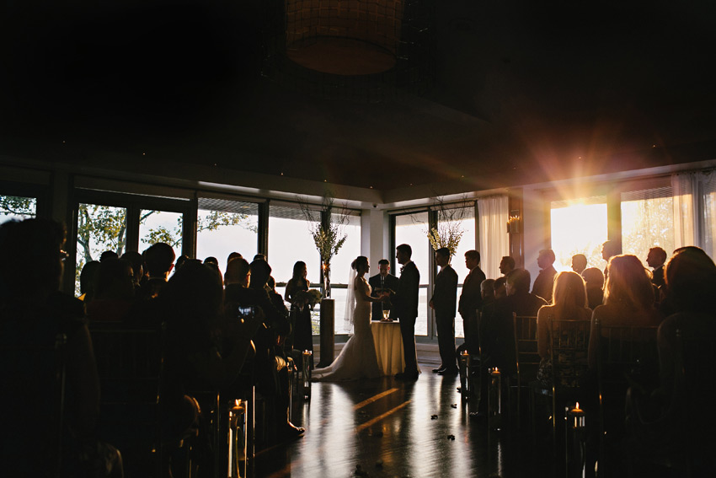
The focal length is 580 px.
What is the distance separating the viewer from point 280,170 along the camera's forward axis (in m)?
10.1

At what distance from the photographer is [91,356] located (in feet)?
6.10

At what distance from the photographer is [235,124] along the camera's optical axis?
26.9ft

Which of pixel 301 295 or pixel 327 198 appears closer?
pixel 301 295

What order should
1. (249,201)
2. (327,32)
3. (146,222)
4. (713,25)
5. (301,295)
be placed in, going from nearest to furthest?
1. (327,32)
2. (713,25)
3. (301,295)
4. (146,222)
5. (249,201)

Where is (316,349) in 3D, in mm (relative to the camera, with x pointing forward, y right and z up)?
(11047, -801, -2120)

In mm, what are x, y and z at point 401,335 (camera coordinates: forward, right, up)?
(8203, 619, -1370)

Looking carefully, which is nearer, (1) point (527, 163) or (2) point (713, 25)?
(2) point (713, 25)

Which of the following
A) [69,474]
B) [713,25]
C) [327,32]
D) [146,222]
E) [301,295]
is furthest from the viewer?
[146,222]

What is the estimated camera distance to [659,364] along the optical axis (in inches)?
105

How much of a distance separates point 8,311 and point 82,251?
23.6ft

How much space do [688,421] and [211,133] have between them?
7592 mm

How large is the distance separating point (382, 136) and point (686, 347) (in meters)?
6.87

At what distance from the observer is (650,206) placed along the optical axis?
27.8 ft

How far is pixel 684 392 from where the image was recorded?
88.4 inches

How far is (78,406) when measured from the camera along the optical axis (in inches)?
72.8

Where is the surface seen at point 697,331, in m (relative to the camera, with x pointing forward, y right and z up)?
(2.38, 1.40, -0.38)

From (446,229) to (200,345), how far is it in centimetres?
886

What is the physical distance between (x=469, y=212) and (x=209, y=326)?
8672mm

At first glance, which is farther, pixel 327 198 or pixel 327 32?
pixel 327 198

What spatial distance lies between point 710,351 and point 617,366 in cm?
69

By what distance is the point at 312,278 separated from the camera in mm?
11570

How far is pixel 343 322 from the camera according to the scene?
38.4ft
